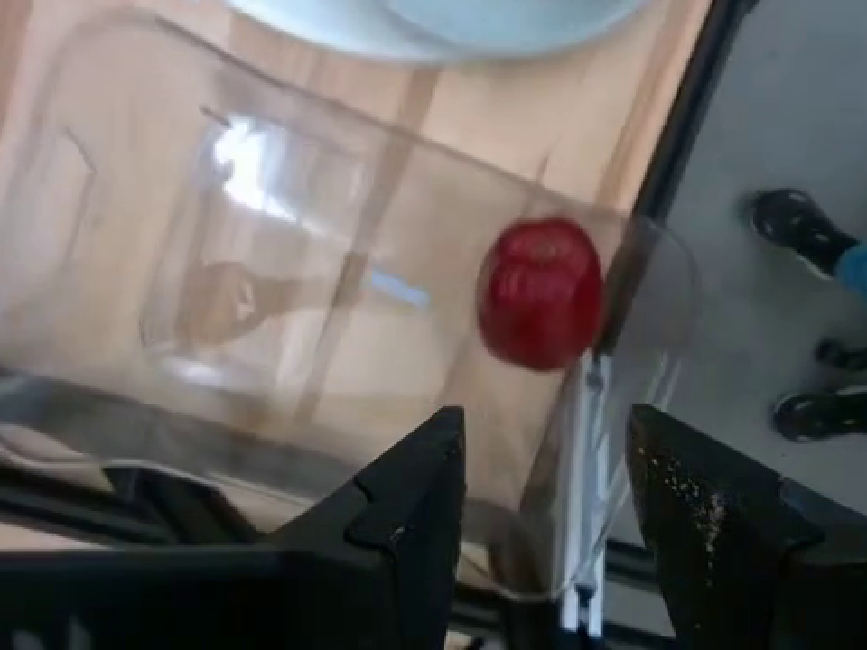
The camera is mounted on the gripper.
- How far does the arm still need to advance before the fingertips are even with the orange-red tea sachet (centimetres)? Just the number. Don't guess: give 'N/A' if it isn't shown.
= N/A
